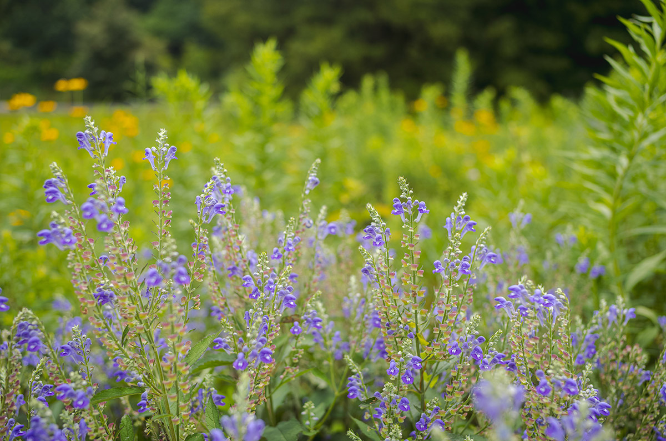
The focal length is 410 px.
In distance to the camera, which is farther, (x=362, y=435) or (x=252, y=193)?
(x=252, y=193)

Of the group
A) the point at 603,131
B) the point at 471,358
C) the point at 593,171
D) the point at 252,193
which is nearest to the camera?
the point at 471,358

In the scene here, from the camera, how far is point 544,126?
8281 millimetres

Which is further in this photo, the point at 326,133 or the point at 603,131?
the point at 326,133

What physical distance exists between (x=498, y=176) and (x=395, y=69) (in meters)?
15.2

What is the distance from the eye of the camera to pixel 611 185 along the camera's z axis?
2.36 meters

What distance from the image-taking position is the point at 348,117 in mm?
6988

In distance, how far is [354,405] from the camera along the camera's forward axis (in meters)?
1.57

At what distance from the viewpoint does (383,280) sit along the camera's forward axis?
44.5 inches

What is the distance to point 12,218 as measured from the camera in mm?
3375

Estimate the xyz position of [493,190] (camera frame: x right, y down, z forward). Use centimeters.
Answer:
(140, -26, 354)

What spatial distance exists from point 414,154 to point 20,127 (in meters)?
4.42

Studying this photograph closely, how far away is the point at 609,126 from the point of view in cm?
245

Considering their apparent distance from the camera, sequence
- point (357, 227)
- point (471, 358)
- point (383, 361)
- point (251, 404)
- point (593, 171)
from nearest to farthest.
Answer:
point (251, 404) < point (471, 358) < point (383, 361) < point (593, 171) < point (357, 227)

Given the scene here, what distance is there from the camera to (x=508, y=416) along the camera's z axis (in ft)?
2.16

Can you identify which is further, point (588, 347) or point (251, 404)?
point (588, 347)

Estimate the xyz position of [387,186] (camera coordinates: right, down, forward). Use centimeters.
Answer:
(64, -39, 475)

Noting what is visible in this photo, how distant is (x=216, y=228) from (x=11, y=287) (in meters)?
1.61

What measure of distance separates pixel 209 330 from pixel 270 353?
1562 mm

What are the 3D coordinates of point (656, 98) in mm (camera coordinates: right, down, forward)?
(1724, -650, 2164)

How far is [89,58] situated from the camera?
2327cm

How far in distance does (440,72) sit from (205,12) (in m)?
11.5

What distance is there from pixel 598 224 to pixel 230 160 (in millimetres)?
3247
